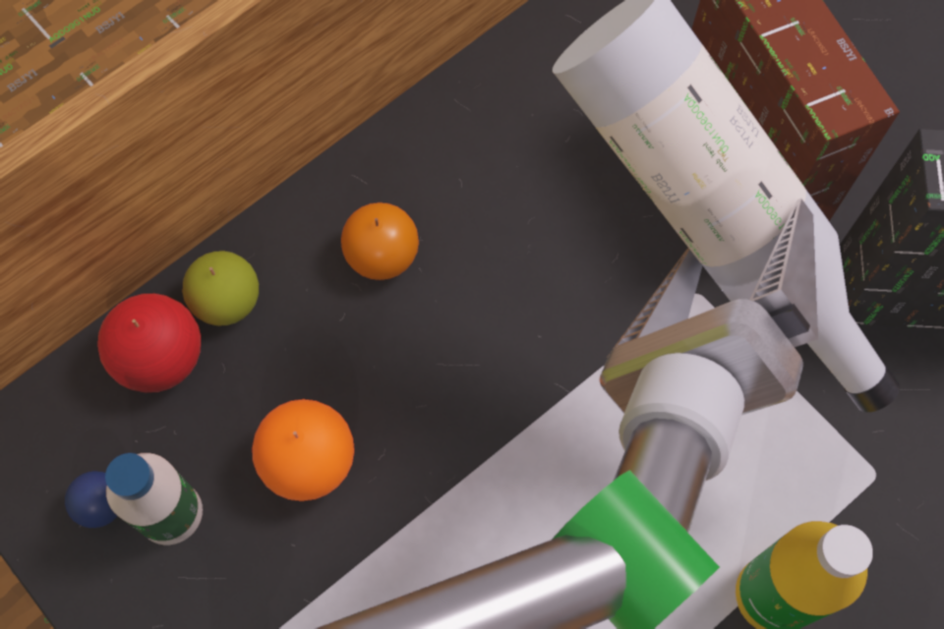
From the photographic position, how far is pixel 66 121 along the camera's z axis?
748mm

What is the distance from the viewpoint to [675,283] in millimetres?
677

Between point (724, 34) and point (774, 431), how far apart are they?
0.315 meters

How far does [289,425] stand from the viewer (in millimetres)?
831

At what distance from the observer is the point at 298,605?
0.849 m

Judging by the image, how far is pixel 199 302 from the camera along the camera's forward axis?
0.894m

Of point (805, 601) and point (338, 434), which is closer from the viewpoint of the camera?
point (805, 601)

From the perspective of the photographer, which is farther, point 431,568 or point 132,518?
point 431,568

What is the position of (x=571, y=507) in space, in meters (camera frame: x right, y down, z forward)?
(0.078, 0.151, 0.877)

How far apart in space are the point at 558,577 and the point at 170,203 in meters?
0.543

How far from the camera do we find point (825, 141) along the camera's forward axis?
2.527ft

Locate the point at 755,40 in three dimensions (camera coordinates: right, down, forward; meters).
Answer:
(0.204, -0.197, 0.808)

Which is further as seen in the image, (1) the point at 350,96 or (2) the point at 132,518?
(1) the point at 350,96

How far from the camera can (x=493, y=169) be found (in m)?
0.995

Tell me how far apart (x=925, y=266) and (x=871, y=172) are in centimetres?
18.8

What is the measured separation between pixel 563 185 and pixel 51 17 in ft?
4.873

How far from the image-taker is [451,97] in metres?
1.023

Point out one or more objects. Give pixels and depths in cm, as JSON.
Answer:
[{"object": "ball", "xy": [88, 500], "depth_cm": 83.7}]
